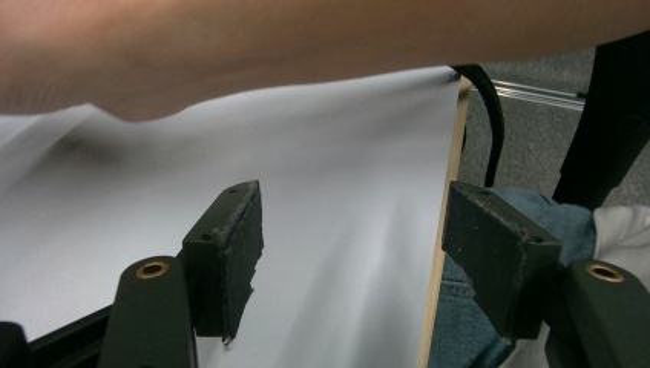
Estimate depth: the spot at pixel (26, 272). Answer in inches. I'd say 5.6 inches.
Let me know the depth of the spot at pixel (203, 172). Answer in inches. It's roughly 6.9 inches from the lens.
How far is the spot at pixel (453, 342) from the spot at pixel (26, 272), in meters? About 0.248 meters apart.
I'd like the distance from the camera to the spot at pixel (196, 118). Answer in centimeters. 20.0 centimeters or so.
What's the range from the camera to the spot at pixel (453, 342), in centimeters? Roughly 23.3 centimeters from the viewpoint.
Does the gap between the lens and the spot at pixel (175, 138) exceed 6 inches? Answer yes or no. yes
